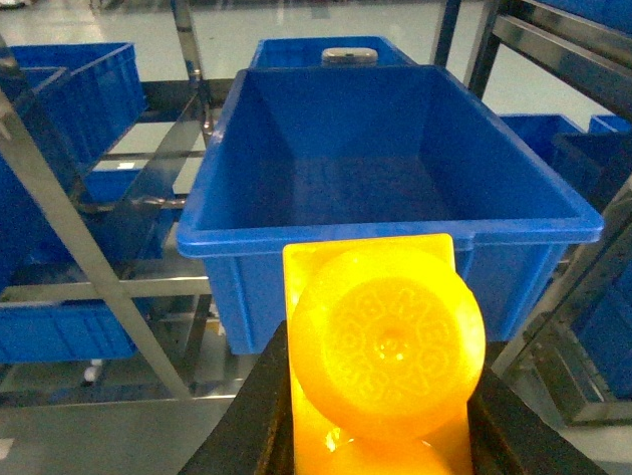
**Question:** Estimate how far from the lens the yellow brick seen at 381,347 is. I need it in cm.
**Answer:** 6.3

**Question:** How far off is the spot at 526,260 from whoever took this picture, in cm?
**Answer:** 35.5

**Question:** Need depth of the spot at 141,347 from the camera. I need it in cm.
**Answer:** 68.3

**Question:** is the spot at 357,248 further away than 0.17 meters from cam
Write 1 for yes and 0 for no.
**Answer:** 0

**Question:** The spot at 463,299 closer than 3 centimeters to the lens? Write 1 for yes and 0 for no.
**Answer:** 0

